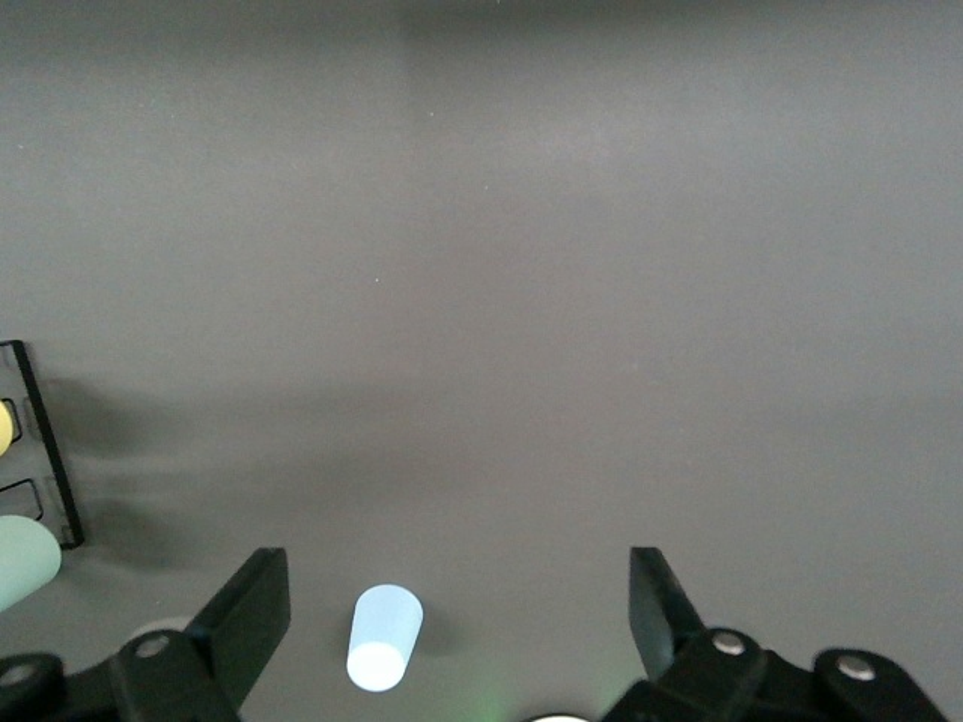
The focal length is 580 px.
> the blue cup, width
6.8cm or so.
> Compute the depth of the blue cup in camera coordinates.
I'd estimate 57.9cm.
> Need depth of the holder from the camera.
Roughly 59.5cm.
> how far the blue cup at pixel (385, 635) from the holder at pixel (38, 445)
40.8cm
